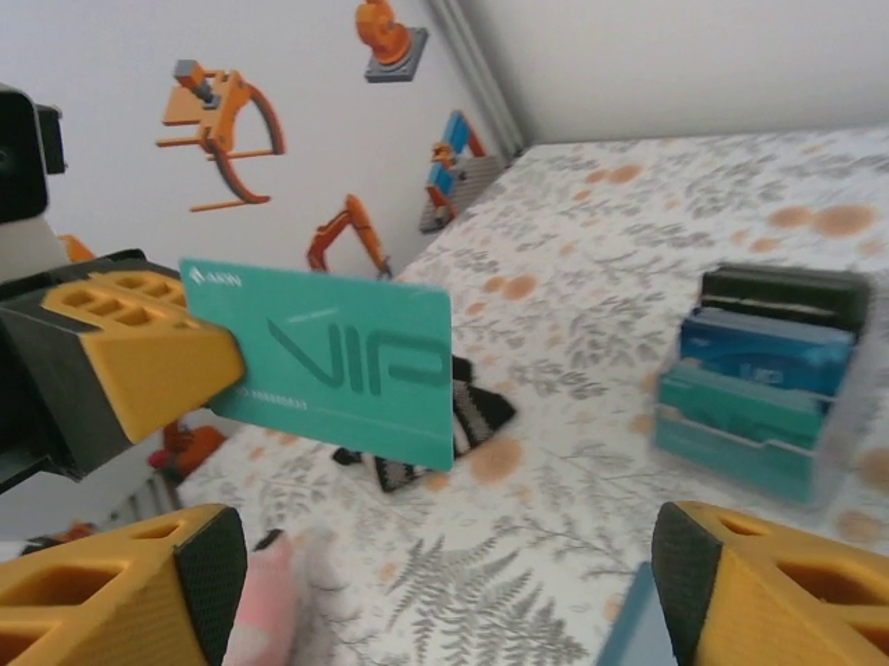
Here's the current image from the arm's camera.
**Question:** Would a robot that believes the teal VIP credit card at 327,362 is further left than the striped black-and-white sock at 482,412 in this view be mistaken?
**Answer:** no

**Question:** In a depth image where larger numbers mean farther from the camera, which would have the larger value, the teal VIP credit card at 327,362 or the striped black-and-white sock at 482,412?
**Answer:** the striped black-and-white sock

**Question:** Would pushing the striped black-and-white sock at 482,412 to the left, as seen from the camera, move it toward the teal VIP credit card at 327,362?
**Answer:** yes

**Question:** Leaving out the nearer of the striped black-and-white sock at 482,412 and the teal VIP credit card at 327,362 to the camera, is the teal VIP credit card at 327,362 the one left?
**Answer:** no

